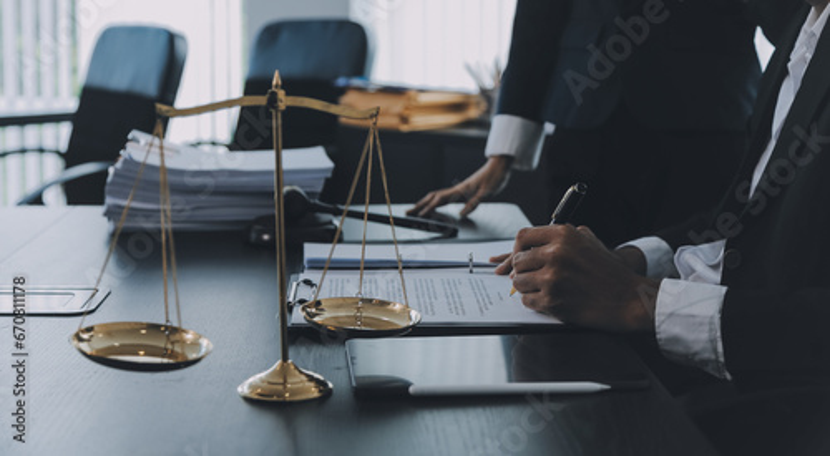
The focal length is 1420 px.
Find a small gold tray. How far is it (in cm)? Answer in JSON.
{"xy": [141, 345], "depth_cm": 110.6}
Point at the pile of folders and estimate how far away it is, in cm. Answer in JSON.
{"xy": [205, 183], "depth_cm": 183.2}
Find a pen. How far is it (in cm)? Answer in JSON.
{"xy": [510, 388], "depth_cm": 113.6}
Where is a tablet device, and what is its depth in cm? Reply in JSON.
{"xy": [492, 365], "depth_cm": 118.8}
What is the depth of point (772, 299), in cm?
127.5
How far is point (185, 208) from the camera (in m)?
1.850
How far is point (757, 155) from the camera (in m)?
1.605
